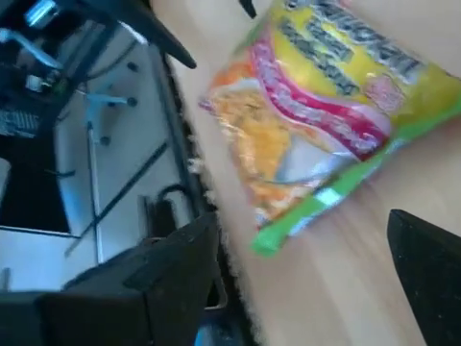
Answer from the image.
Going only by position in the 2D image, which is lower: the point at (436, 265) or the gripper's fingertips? the point at (436, 265)
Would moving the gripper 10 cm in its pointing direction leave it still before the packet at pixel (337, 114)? no
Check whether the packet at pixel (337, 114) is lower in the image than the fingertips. no
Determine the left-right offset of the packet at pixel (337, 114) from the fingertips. 1.8 cm right
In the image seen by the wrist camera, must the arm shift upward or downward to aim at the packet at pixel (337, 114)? up
